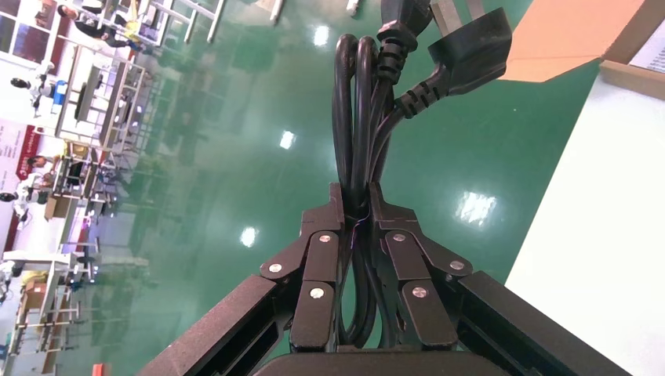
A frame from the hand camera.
What is the depth value of the spot at [301, 20], in m? Tell me briefly.
Answer:
Looks like 2.25 m.
